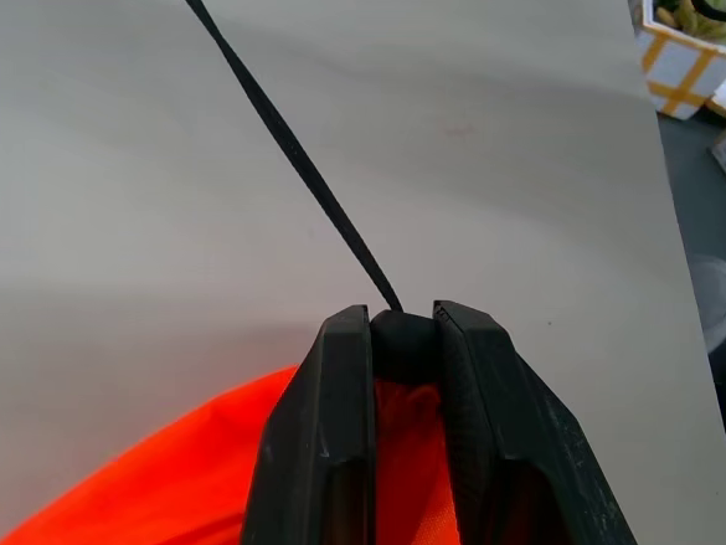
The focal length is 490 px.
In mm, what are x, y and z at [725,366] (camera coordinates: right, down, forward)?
(223, 58, 299)

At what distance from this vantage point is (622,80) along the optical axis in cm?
26.4

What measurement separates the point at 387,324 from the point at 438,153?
0.426 feet

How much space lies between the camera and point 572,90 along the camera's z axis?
0.820 feet

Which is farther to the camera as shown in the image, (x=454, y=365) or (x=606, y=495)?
(x=454, y=365)

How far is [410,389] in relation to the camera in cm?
9.2

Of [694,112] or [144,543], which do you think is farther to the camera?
[694,112]

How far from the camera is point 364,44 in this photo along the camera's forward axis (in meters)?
0.24

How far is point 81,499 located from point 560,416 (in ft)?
0.32

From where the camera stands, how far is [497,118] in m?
0.23

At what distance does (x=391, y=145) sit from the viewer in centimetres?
20.1

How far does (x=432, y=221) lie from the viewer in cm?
18.3

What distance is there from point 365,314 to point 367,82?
15.8cm

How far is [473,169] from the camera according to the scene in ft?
0.67

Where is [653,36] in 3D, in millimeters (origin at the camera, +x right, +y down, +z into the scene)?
(616, -502, 1048)

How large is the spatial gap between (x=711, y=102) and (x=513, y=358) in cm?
137.9

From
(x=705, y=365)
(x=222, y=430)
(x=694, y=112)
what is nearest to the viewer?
(x=222, y=430)
